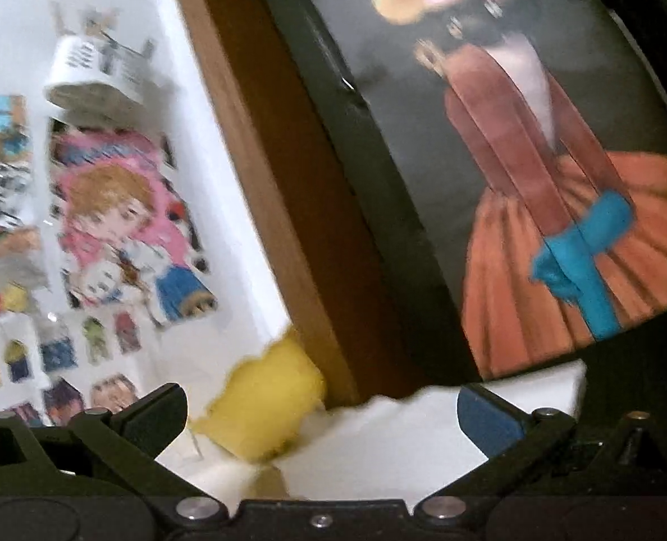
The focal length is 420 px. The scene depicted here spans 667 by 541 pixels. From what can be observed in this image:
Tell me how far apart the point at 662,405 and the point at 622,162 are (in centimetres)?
49.9

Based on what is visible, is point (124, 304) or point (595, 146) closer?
point (124, 304)

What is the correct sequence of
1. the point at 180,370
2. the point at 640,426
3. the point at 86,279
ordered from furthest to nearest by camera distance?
the point at 180,370 → the point at 86,279 → the point at 640,426

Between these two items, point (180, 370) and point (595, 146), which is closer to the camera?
point (180, 370)

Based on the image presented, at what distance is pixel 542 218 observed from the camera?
722mm

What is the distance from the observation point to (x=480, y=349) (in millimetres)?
788

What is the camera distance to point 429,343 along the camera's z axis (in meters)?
0.83

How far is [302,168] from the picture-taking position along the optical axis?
775 millimetres

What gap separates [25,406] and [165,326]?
258 millimetres

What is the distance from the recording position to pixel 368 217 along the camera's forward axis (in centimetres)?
85.6

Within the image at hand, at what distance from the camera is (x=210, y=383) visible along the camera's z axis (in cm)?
63.9

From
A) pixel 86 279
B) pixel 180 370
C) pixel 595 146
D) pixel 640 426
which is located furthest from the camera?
pixel 595 146

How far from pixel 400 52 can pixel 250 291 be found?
587 millimetres

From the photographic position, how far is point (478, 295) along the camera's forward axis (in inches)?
30.77

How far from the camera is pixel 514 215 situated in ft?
2.44

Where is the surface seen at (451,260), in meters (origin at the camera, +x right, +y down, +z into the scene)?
(0.229, -0.019, 0.797)

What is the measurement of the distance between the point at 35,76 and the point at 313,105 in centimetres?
59.2

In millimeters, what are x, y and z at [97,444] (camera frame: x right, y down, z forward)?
(-48, 35, 70)

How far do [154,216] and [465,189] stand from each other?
1.879 feet

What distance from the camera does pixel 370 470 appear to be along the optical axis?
0.38 meters

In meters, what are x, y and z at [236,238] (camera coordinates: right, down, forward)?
(-0.180, -0.060, 0.768)

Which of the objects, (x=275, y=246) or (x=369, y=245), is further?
(x=369, y=245)

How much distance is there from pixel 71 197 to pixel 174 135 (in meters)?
0.26
